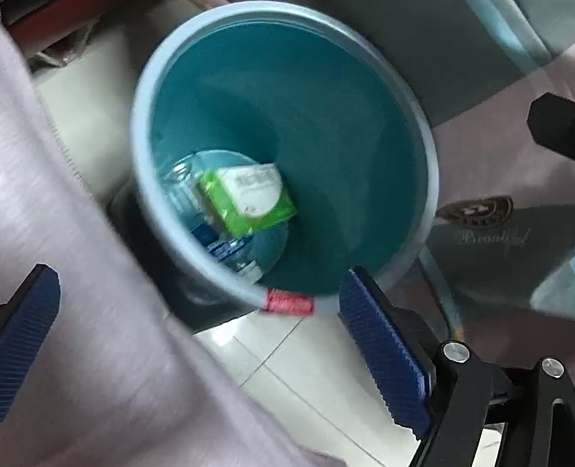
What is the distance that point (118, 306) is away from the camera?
146mm

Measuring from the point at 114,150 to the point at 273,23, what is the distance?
455mm

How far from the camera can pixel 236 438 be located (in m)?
0.165

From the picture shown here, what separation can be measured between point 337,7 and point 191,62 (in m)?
0.139

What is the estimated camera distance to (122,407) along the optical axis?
0.130 meters

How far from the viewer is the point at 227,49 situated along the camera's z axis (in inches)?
11.02

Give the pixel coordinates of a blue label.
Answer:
(227, 248)

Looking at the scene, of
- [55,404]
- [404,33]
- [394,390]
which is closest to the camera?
[394,390]

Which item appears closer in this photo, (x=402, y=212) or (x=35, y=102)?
(x=35, y=102)

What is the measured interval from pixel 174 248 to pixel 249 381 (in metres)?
0.497

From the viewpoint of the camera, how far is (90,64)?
0.626 metres

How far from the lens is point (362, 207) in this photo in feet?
1.220

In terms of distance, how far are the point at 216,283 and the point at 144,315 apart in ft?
0.191

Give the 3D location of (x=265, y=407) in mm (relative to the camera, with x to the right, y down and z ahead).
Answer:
(-25, 308, 641)

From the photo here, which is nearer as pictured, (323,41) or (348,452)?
(323,41)

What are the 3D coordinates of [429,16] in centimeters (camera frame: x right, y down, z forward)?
(11.1, -14.7, 23.7)

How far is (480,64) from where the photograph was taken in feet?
0.767

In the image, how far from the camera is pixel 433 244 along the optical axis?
1.362 ft

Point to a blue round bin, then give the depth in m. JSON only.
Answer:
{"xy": [423, 162], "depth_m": 0.299}
